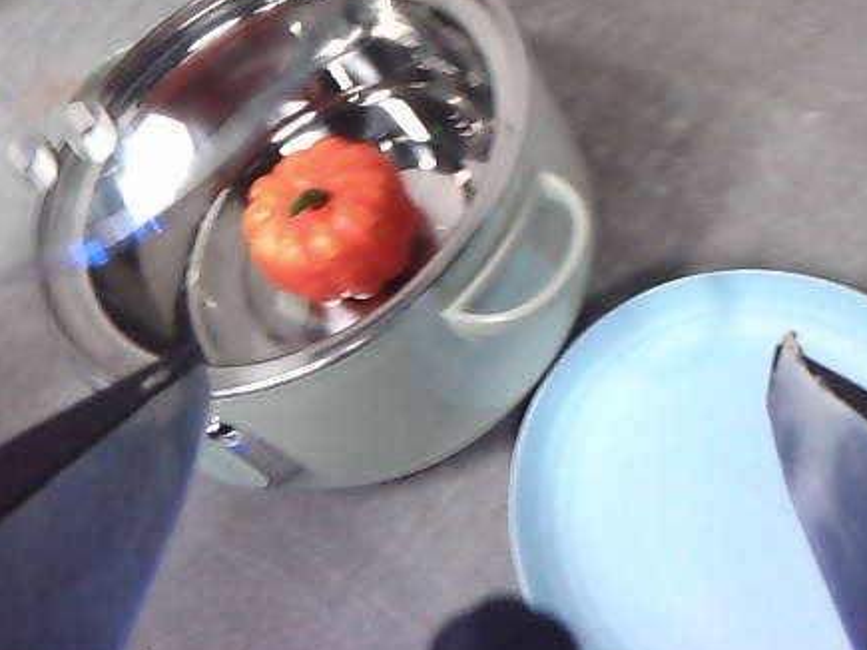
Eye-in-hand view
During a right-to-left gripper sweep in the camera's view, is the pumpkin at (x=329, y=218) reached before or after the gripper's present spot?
After
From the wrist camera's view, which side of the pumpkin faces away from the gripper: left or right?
Left
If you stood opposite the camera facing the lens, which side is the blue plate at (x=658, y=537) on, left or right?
Left
